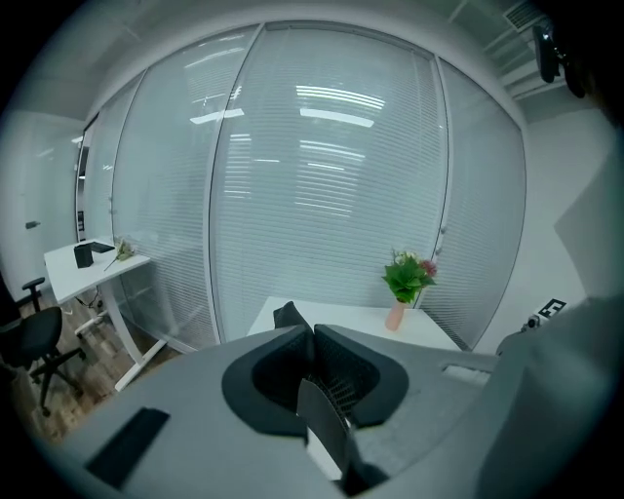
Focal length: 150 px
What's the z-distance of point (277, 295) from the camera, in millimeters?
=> ~696 mm
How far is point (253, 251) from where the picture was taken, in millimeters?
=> ~652 mm
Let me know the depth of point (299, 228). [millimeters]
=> ~626 mm
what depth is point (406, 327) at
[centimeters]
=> ~53 cm
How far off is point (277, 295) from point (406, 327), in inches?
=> ~24 in
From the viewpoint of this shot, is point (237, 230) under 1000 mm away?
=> Yes
